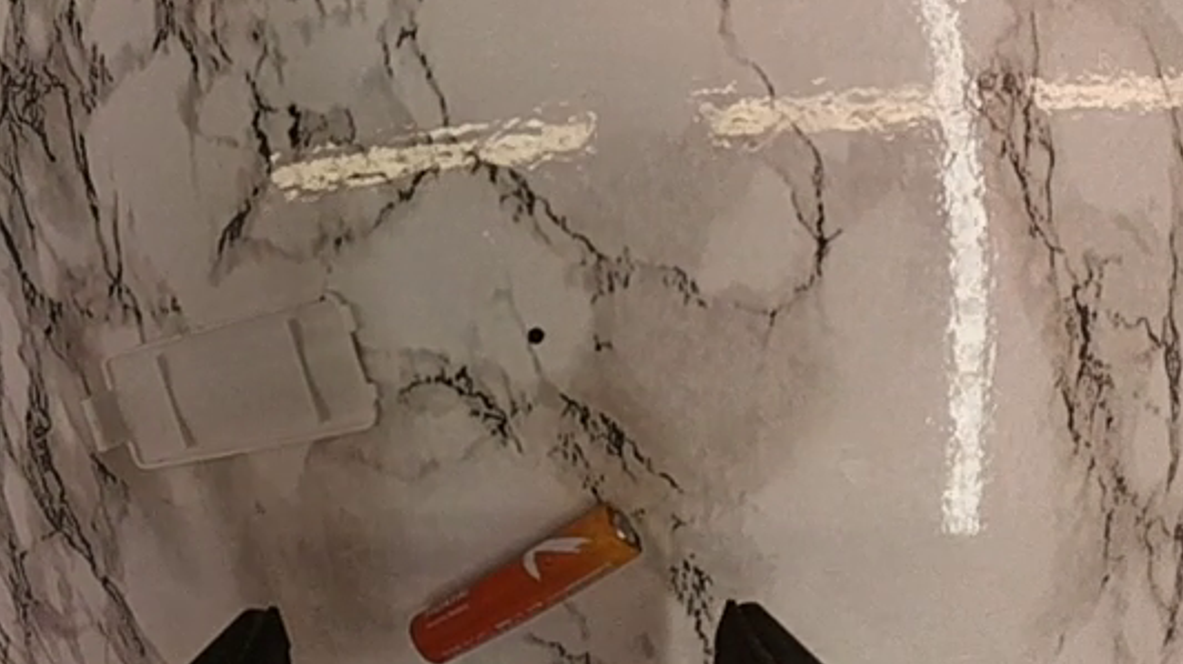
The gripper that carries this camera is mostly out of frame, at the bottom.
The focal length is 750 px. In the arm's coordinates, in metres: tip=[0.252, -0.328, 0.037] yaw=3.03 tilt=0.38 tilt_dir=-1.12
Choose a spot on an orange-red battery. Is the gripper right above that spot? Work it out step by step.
Orange-red battery: pixel (600, 542)
Going straight down, the gripper lands at: (528, 577)
Error right in the picture ~ 0.011 m
Error up in the picture ~ 0.006 m
Picture right, in the arm's axes = (cos(yaw), sin(yaw)) = (cos(3.03), sin(3.03)) = (-0.994, 0.111)
Picture up, in the arm's axes = (-sin(yaw), cos(yaw)) = (-0.111, -0.994)
Move = error right * picture right + error up * picture up = 0.011 * (-0.994, 0.111) + 0.006 * (-0.111, -0.994) = (-0.012, -0.005) m
Target = tip + move = (0.252, -0.328) + (-0.012, -0.005) = (0.240, -0.333) m
Length of the move = sqrt((-0.012)**2 + (-0.005)**2) = 0.013 m
Lined up (within 0.02 m)? 0.013 < 0.02, so yes
